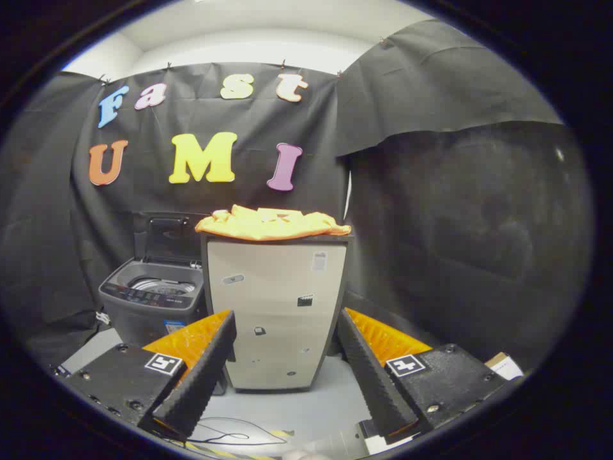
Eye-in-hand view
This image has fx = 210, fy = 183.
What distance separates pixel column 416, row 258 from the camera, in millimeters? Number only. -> 652
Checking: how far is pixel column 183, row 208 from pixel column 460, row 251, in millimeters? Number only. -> 1212
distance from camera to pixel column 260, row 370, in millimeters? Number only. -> 526
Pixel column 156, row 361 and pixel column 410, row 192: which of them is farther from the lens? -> pixel column 410, row 192
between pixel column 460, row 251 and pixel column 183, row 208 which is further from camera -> pixel column 183, row 208
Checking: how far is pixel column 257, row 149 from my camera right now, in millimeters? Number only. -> 993
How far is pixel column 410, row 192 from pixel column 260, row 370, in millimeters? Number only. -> 892
